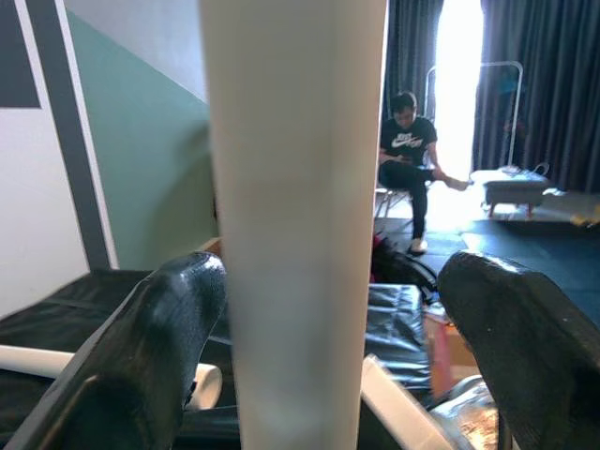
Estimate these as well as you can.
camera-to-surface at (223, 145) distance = 0.071 meters
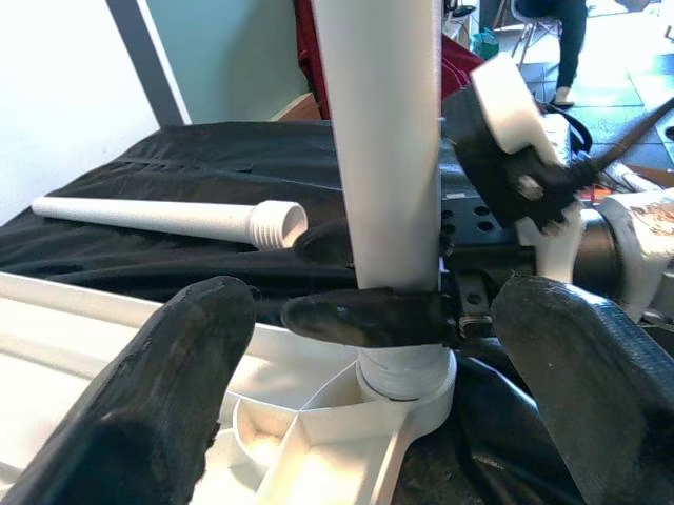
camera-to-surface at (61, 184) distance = 0.666 meters
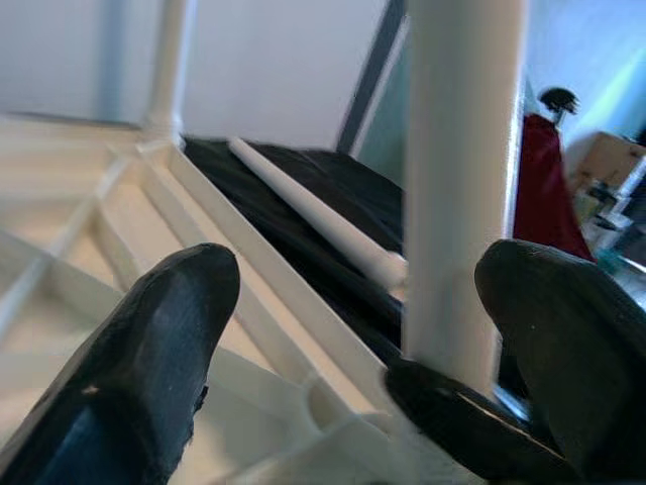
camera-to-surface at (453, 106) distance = 0.110 meters
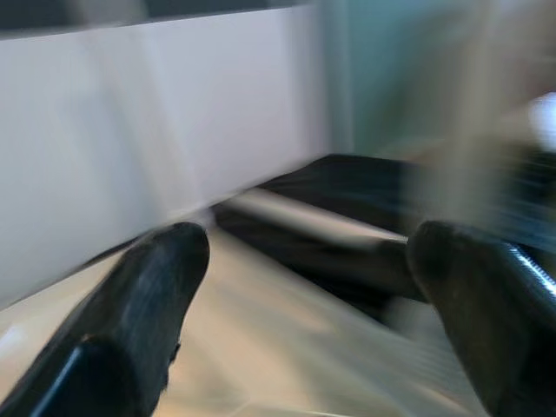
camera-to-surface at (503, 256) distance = 0.070 meters
